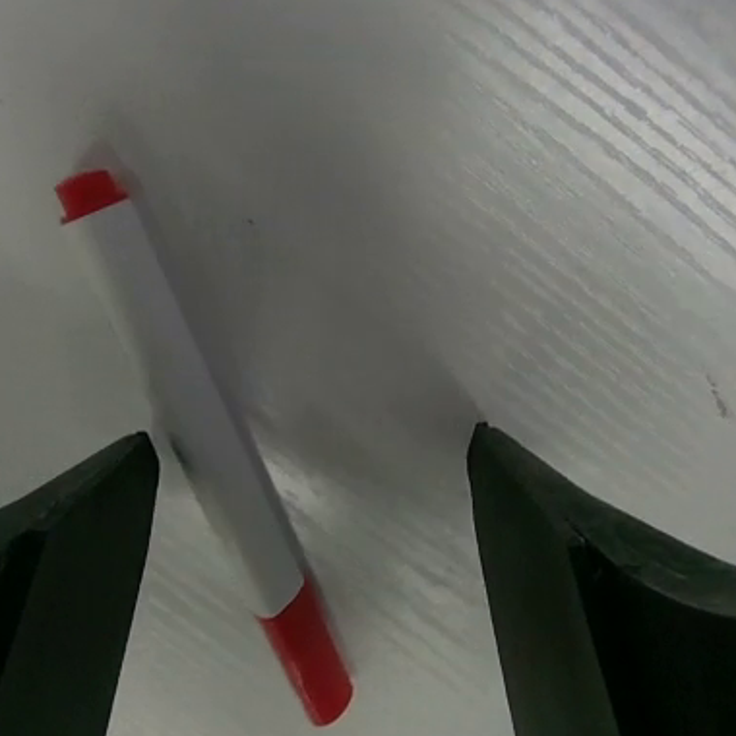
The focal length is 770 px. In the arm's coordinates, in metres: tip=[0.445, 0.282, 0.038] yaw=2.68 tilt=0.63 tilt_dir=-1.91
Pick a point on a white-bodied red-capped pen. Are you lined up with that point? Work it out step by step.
White-bodied red-capped pen: pixel (215, 450)
Where the gripper would land if lowered straight down: (315, 433)
Error right in the picture ~ -0.020 m
Error up in the picture ~ -0.003 m
Picture right, in the arm's axes = (cos(yaw), sin(yaw)) = (cos(2.68), sin(2.68)) = (-0.895, 0.445)
Picture up, in the arm's axes = (-sin(yaw), cos(yaw)) = (-0.445, -0.895)
Move = error right * picture right + error up * picture up = -0.020 * (-0.895, 0.445) + (-0.003) * (-0.445, -0.895) = (0.019, -0.006) m
Goal = tip + move = (0.445, 0.282) + (0.019, -0.006) = (0.464, 0.276) m
Distance to move = sqrt(0.019**2 + (-0.006)**2) = 0.01992 m
Lined up (within 0.02 m)? 0.01992 < 0.02, so yes
